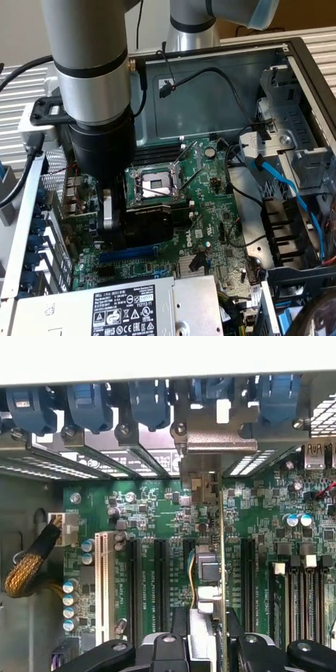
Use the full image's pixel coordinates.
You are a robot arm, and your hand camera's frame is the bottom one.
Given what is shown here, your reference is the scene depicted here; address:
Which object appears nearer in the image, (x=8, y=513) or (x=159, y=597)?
(x=8, y=513)

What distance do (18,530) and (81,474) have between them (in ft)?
0.170

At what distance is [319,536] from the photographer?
20.1cm

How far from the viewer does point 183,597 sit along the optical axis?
0.210 metres

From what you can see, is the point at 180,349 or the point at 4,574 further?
the point at 4,574

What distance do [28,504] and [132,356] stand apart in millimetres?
158

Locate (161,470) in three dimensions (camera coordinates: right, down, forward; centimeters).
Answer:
(-0.4, -2.1, 18.2)

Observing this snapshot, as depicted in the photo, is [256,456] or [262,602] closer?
[256,456]

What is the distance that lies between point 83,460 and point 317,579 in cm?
16.9

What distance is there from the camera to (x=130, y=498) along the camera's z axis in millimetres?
215

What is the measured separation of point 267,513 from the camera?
8.09 inches

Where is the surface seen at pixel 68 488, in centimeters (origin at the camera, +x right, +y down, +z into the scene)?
(-7.4, -1.2, 22.3)

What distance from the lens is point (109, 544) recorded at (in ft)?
0.677

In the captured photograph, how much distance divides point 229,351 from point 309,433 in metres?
0.054

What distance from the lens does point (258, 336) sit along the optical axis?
6.0 centimetres

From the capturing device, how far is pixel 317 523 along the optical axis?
7.92 inches

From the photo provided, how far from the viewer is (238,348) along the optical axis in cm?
6.1
